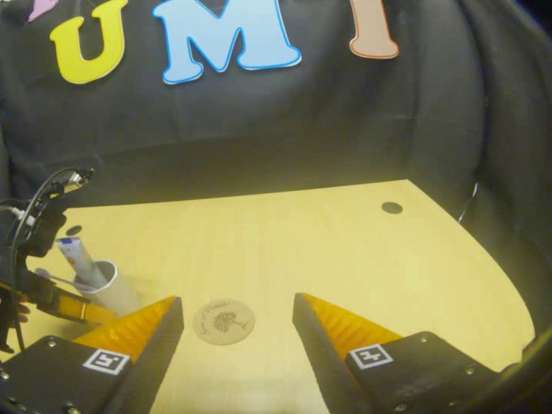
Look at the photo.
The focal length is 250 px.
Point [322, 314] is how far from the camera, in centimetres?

12.4 centimetres

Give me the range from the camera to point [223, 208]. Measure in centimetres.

59.6 centimetres

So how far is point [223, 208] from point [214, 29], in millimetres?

524 millimetres

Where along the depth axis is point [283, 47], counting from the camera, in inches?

18.2 inches

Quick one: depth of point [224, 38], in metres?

0.460 metres

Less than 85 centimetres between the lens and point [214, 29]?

Yes

